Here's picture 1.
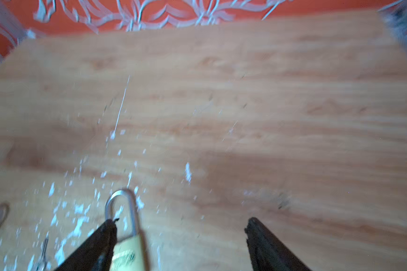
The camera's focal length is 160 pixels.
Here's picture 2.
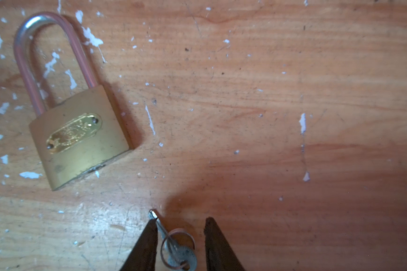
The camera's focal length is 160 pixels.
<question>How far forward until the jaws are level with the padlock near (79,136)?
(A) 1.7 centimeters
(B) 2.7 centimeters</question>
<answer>B</answer>
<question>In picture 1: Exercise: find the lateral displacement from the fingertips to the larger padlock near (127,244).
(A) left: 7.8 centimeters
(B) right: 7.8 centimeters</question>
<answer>A</answer>
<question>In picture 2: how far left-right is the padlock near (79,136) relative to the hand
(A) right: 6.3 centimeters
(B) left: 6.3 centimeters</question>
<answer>B</answer>
